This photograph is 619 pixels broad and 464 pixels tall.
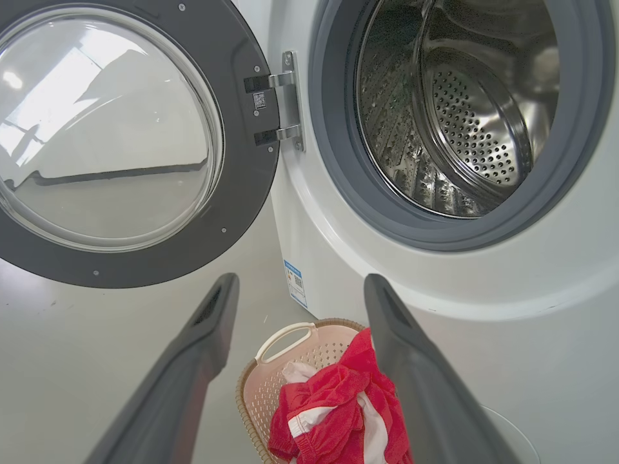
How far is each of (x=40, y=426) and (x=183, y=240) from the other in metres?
0.508

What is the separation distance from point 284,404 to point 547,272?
41.3 cm

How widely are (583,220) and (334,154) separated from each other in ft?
1.045

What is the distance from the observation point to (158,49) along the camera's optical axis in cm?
39.6

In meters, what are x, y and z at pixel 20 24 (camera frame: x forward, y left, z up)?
(0.341, 0.328, 0.237)

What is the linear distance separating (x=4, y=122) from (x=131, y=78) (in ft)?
0.510

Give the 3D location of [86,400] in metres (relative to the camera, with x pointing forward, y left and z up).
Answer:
(0.606, 0.474, -0.357)

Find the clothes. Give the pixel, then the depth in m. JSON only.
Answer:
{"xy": [331, 406], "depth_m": 0.400}

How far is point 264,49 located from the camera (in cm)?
49.6

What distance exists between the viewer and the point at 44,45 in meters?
0.345

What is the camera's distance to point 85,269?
471mm

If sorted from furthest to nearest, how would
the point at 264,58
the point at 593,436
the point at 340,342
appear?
the point at 340,342 → the point at 264,58 → the point at 593,436

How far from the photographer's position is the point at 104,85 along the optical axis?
377 millimetres

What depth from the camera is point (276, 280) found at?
930 mm

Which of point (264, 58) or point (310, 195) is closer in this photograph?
point (264, 58)

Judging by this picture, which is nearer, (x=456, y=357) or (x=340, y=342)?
(x=456, y=357)

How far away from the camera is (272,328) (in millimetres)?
757

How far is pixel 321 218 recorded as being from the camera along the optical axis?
0.573 meters
